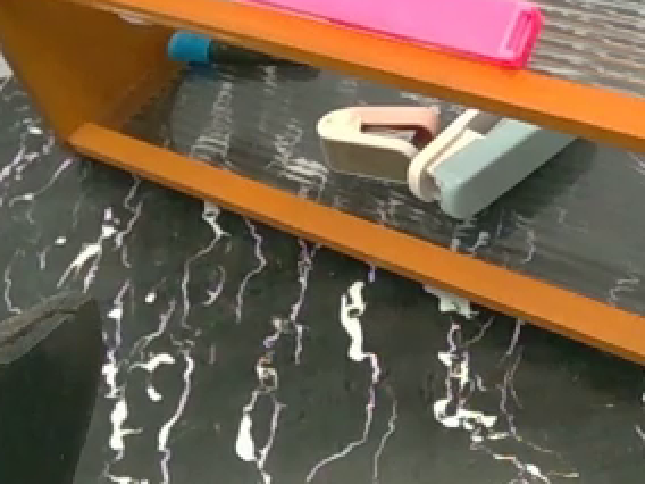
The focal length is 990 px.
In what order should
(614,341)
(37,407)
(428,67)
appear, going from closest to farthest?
(37,407) < (428,67) < (614,341)

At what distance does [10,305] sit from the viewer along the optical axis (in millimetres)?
603

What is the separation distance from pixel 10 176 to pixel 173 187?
5.75 inches

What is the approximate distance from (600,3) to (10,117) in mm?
478

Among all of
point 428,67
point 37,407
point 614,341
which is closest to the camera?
point 37,407

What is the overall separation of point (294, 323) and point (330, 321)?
0.068ft

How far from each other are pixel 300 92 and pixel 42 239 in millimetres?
190

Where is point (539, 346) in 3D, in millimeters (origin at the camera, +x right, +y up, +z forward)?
(107, -51, 480)

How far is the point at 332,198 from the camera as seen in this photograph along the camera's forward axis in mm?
589

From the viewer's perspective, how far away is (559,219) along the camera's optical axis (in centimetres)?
52.7

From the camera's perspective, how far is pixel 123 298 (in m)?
0.581

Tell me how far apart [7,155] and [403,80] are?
398 millimetres

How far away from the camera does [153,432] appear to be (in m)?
0.511

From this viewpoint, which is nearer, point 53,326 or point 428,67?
point 53,326

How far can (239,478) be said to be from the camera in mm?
479

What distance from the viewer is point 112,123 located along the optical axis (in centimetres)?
68.1

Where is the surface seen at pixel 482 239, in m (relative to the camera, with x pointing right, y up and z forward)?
(0.088, 0.001, 0.533)

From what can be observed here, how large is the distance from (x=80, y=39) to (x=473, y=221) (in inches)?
11.17

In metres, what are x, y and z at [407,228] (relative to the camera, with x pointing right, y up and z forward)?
(0.049, 0.008, 0.553)

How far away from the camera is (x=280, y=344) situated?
527 mm

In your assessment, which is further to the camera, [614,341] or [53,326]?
[614,341]

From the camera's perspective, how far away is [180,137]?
666mm
